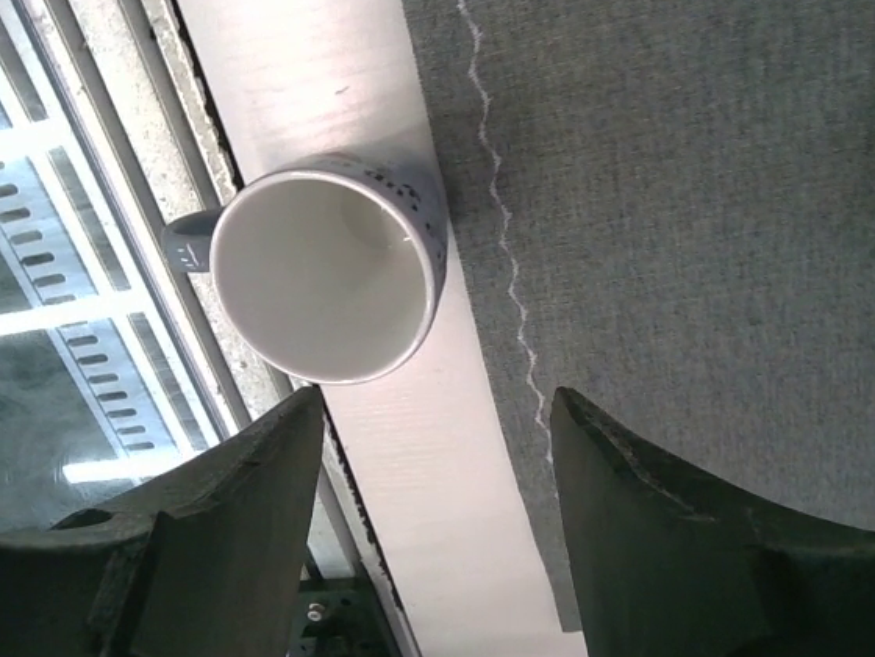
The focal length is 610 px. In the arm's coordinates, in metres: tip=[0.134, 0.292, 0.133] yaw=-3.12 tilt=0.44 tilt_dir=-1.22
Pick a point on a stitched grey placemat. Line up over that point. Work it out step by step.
Stitched grey placemat: at (685, 141)
Going straight down, the gripper lands at: (478, 236)
Gap right in the image ≈ 0.076 m
Gap up in the image ≈ 0.042 m
Image right, in the arm's axes = (cos(yaw), sin(yaw)) = (cos(-3.12), sin(-3.12)) = (-1.000, -0.022)
Image up, in the arm's axes = (-sin(yaw), cos(yaw)) = (0.022, -1.000)
Move = gap right × image right + gap up × image up = 0.076 × (-1.000, -0.022) + 0.042 × (0.022, -1.000) = (-0.075, -0.044) m
Target = tip + move = (0.134, 0.292) + (-0.075, -0.044) = (0.059, 0.248) m
Distance to move = √((-0.075)² + (-0.044)²) = 0.087 m
Lined up before moving (within 0.02 m)? 0.087 ≥ 0.02, so no
